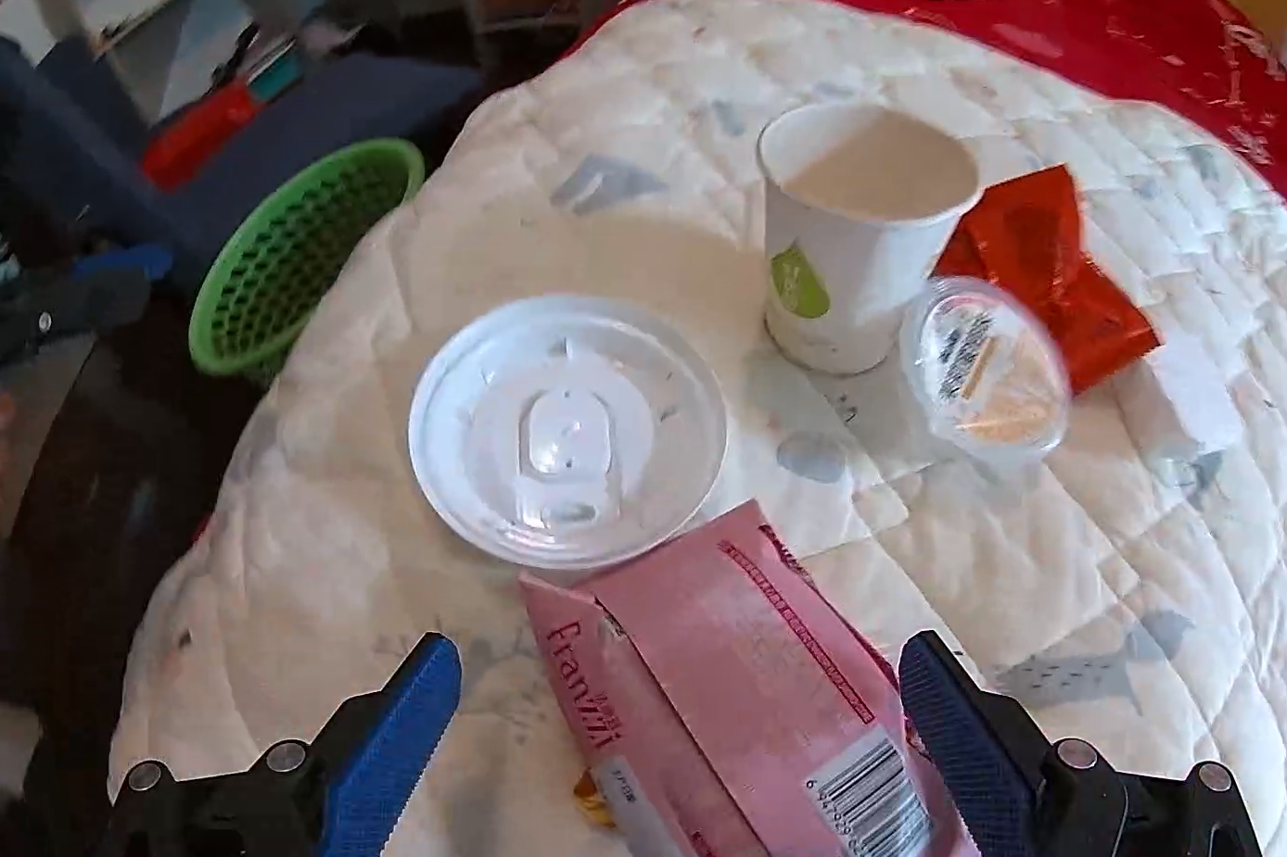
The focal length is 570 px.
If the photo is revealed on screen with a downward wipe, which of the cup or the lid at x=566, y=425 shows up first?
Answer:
The cup.
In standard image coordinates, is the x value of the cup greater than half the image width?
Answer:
Yes.
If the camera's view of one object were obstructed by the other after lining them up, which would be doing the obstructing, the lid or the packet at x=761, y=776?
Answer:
The packet.
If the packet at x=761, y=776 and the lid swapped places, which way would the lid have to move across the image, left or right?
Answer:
Right.
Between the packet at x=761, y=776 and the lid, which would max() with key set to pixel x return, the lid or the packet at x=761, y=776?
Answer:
The packet.
